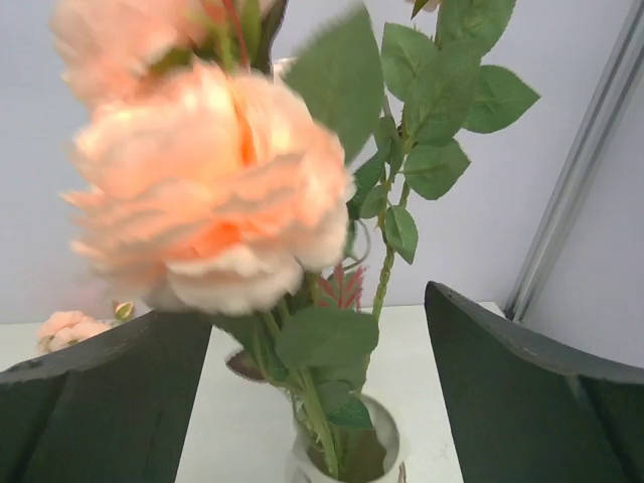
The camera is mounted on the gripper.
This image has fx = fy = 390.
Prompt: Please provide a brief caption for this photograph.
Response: Peach blooms and green leaves between gripper fingers

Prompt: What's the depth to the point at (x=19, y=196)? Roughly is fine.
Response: Roughly 48 centimeters

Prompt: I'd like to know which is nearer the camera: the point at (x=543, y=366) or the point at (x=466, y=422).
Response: The point at (x=543, y=366)

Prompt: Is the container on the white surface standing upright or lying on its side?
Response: It is standing upright.

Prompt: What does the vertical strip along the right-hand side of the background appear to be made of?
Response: Metal, possibly aluminium

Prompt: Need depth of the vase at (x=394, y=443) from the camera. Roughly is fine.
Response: Roughly 23 centimeters

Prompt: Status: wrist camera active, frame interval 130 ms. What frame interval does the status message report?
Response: The status message reports a frame interval of 130 ms.

